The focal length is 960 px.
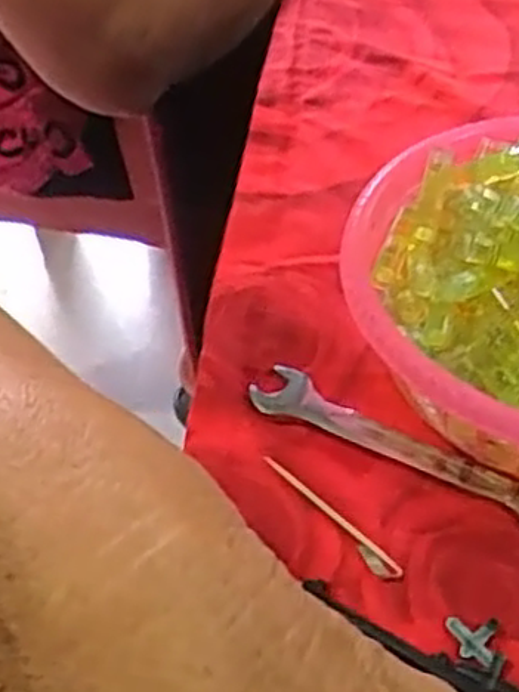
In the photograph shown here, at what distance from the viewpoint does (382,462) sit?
1.075ft

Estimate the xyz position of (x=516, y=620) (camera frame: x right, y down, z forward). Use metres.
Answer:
(0.079, 0.084, 0.284)

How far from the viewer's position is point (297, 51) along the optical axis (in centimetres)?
50.8

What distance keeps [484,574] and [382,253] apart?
4.83 inches

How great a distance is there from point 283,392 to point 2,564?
20.2 centimetres

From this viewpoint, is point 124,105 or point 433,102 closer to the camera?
point 433,102

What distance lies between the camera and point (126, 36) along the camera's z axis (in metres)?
0.51

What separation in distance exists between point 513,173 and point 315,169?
11.2 cm

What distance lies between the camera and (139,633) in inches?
5.76

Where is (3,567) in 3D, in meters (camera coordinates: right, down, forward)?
(-0.040, 0.035, 0.152)

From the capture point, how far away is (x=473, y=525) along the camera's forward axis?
1.015 feet

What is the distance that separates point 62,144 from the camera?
657 millimetres

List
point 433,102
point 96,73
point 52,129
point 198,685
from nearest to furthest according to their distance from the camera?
point 198,685 → point 433,102 → point 96,73 → point 52,129

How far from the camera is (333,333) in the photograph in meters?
0.37

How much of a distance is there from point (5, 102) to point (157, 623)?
55.7 cm

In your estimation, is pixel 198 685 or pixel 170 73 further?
pixel 170 73

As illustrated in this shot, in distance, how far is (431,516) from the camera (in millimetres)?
313

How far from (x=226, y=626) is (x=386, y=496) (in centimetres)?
17.3

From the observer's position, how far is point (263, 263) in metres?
0.40

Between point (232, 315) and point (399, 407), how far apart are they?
7.7cm

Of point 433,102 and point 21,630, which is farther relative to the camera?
point 433,102

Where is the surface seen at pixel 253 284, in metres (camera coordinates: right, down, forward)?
(-0.002, -0.024, 0.389)

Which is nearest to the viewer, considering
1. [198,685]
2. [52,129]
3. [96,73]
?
[198,685]
